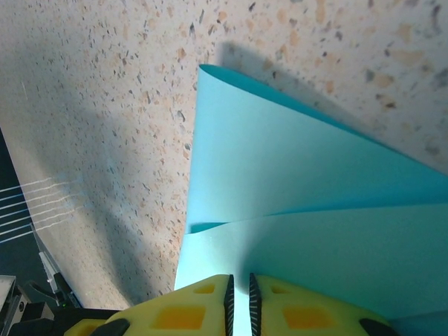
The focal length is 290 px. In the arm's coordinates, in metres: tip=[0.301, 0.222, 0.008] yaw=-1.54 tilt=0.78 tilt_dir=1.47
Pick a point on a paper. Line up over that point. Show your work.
Paper: pixel (312, 244)
Where the gripper would land: (246, 286)
Error right in the picture ≈ 0.022 m
Error up in the picture ≈ 0.025 m
Picture right, in the arm's axes = (cos(yaw), sin(yaw)) = (cos(-1.54), sin(-1.54)) = (0.031, -1.000)
Picture up, in the arm's axes = (-sin(yaw), cos(yaw)) = (1.000, 0.031)
Move = error right · picture right + error up · picture up = 0.022 · (0.031, -1.000) + 0.025 · (1.000, 0.031) = (0.026, -0.021) m
Goal = tip + move = (0.301, 0.222) + (0.026, -0.021) = (0.327, 0.201) m
Length of the move = √(0.026² + (-0.021)²) = 0.033 m
Lined up before moving (within 0.02 m)? 0.033 ≥ 0.02, so no
